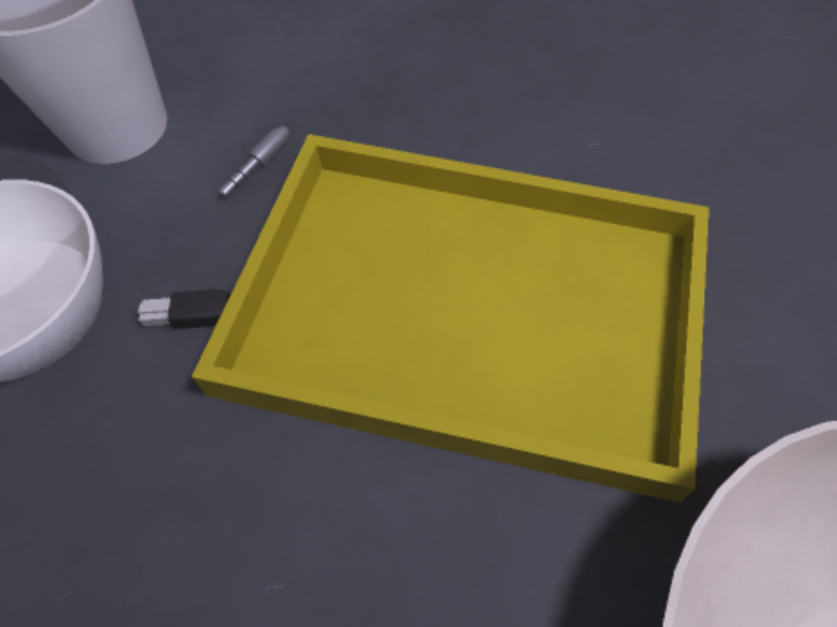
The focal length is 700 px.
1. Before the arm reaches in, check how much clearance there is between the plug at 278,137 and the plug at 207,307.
6 cm.
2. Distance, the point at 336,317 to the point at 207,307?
6 cm.
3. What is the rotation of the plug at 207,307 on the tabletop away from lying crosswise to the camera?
3°.
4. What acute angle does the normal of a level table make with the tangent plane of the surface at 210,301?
87°.
